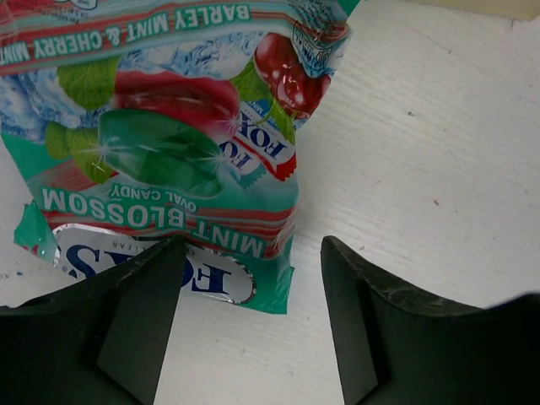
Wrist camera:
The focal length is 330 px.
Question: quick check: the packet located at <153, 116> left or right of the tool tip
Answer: Left

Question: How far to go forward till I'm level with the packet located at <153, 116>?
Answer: 16 millimetres

